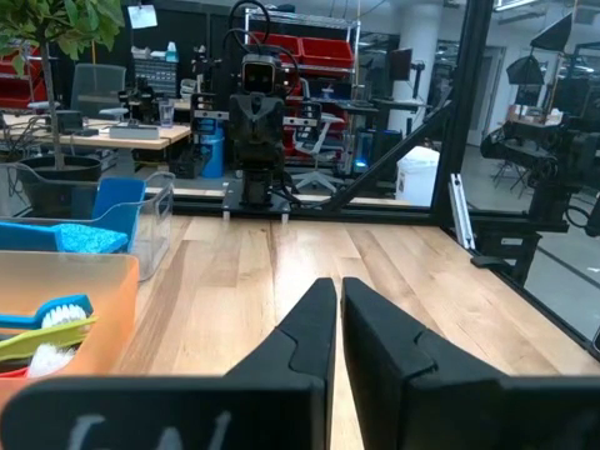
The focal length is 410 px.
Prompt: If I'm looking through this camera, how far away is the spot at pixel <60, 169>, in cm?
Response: 63.7 cm.

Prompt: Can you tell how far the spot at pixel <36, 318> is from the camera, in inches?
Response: 14.4 in.

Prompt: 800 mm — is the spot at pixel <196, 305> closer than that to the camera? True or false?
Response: True.

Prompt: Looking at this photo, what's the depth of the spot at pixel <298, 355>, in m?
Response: 0.064 m.

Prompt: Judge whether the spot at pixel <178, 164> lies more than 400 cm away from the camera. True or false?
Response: False.

